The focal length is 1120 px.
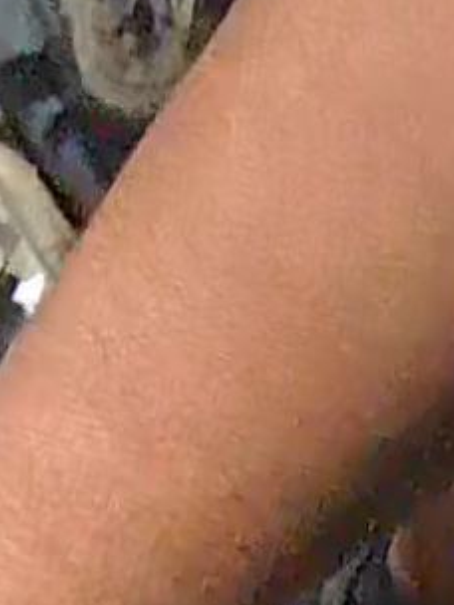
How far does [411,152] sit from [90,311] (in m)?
0.061

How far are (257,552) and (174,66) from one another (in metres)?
0.557

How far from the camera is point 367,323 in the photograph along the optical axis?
17.7cm

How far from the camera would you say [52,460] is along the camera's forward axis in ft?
0.605

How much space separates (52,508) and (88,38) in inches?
22.57

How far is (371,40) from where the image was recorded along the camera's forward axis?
175 millimetres

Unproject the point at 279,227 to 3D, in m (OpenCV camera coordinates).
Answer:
(0.008, -0.012, 0.176)

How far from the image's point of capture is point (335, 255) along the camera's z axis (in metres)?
0.175

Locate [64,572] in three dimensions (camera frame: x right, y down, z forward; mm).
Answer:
(-26, 43, 178)

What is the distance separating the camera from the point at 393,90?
0.173 m

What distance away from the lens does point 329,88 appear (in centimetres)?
17.6

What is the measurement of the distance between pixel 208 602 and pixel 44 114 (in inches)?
24.09

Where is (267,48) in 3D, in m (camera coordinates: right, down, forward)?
(0.007, -0.042, 0.187)

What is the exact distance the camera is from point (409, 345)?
17.8 centimetres

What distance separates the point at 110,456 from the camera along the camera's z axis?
0.181 m

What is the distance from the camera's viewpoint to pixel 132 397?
18.2 cm

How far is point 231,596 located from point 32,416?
0.149 feet

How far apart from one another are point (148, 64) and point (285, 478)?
1.870 ft
